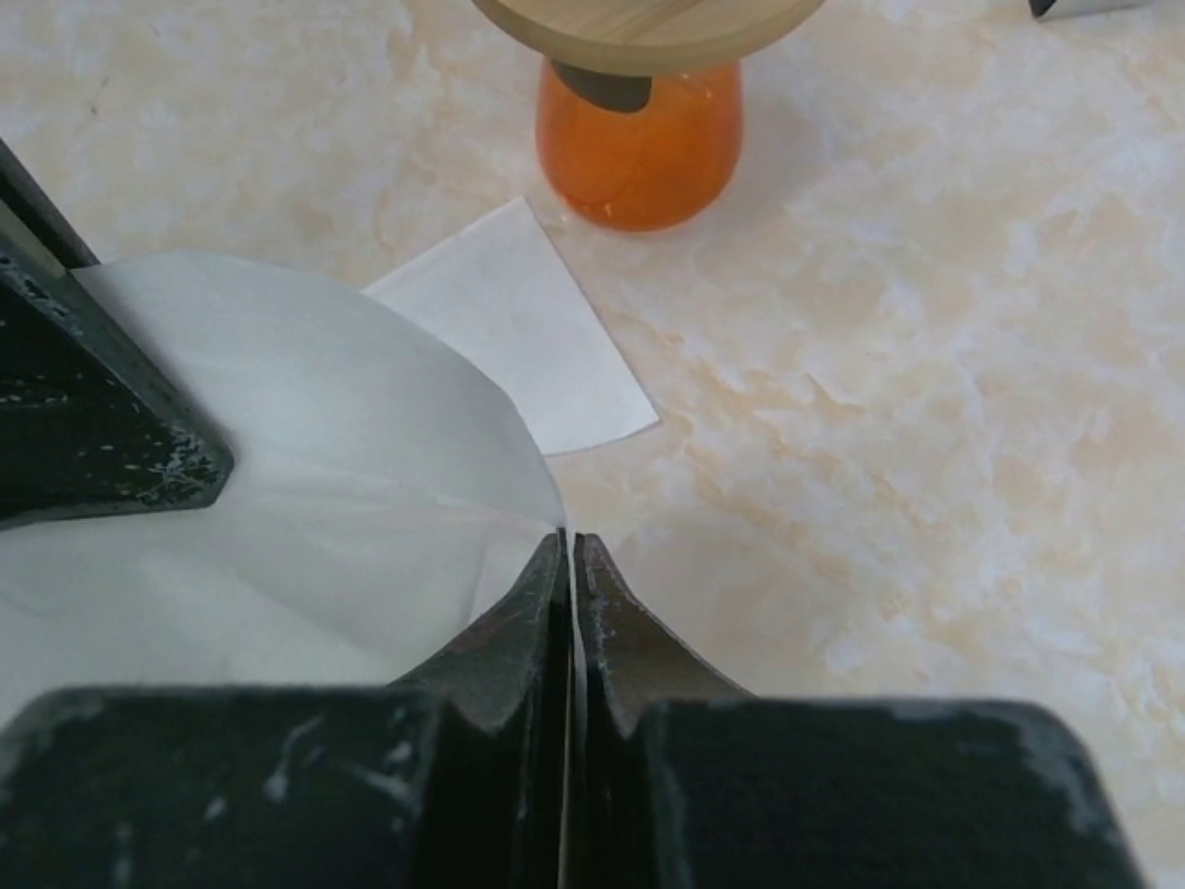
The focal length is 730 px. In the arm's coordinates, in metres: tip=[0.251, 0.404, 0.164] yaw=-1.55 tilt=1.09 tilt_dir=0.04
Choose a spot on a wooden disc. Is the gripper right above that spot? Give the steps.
Wooden disc: pixel (643, 37)
Spot straight below the gripper: (592, 579)
Error right in the image ≈ 0.017 m
Error up in the image ≈ 0.124 m
Image right, in the arm's axes = (cos(yaw), sin(yaw)) = (cos(-1.55), sin(-1.55)) = (0.021, -1.000)
Image up, in the arm's axes = (-sin(yaw), cos(yaw)) = (1.000, 0.021)
Move = error right * image right + error up * image up = 0.017 * (0.021, -1.000) + 0.124 * (1.000, 0.021) = (0.124, -0.014) m
Goal = tip + move = (0.251, 0.404) + (0.124, -0.014) = (0.375, 0.390) m
Length of the move = sqrt(0.124^2 + (-0.014)^2) = 0.125 m
Lined up (within 0.02 m)? 0.125 >= 0.02, so no
